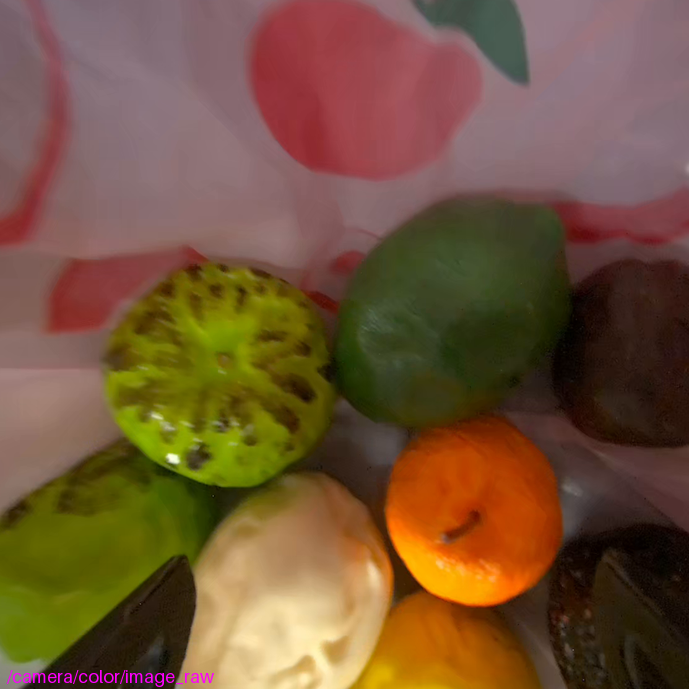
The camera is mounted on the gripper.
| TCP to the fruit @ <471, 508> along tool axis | 0.038 m |
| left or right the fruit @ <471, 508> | right |
